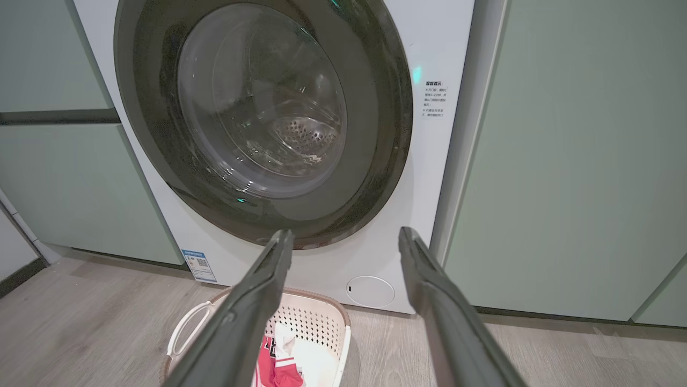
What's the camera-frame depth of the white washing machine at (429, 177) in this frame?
Estimated at 0.433 meters.
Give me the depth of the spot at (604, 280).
Close to 0.484 meters.
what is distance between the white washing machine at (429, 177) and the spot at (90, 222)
Best guess: 0.878 meters.
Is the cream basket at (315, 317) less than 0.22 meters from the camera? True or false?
false
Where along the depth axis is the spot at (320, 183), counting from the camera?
It's about 0.471 meters away.
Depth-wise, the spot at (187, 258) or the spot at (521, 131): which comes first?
The closer one is the spot at (521, 131).
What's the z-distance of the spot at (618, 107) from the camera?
I'd estimate 0.336 meters.
